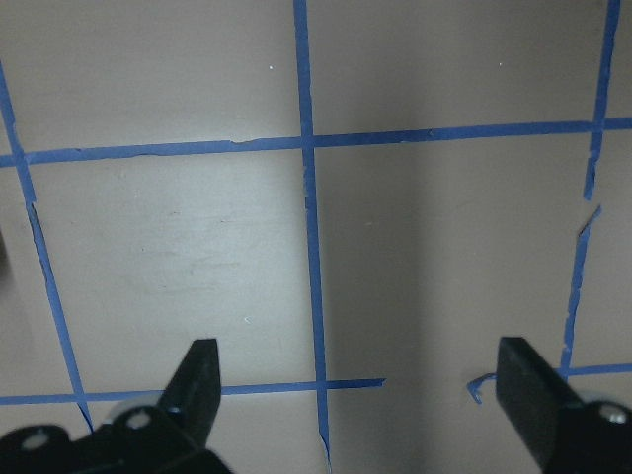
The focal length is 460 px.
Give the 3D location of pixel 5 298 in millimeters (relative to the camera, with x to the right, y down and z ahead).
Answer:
(-293, 58, 423)

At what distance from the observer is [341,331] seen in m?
0.439

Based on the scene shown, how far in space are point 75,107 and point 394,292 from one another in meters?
0.312

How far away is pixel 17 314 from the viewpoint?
1.406ft

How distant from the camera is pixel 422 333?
440mm

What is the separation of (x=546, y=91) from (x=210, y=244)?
1.007 ft

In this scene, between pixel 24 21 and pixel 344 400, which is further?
pixel 344 400

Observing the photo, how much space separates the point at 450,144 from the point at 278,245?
17.0 centimetres

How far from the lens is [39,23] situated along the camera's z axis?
0.349m

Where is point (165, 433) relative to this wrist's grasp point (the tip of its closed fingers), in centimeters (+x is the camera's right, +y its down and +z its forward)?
(-4.4, 0.2, -6.5)

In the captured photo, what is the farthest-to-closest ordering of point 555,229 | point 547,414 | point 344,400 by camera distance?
1. point 344,400
2. point 555,229
3. point 547,414

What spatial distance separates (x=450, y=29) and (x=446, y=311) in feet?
0.799

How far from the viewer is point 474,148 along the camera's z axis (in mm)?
384

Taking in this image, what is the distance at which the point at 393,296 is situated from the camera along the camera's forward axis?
0.427m

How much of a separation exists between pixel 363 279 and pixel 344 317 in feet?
0.138

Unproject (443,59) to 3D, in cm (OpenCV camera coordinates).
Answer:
(9.4, -13.7, 36.1)

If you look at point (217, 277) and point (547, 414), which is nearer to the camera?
point (547, 414)

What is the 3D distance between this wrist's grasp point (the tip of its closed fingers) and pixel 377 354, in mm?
301

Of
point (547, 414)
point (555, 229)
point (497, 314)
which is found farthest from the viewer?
point (497, 314)

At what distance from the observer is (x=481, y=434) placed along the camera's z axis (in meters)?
0.480

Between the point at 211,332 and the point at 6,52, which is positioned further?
the point at 211,332

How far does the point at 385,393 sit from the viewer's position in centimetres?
46.2

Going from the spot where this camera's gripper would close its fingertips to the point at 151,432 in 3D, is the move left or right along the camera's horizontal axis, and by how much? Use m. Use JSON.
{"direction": "left", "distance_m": 0.047}

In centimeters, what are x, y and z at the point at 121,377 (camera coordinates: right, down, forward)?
(-19.8, 13.9, 45.2)

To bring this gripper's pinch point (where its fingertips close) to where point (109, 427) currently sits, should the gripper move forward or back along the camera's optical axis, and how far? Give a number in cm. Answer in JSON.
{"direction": "back", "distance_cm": 6.2}

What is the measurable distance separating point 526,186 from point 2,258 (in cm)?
46.4

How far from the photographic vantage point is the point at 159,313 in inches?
16.95
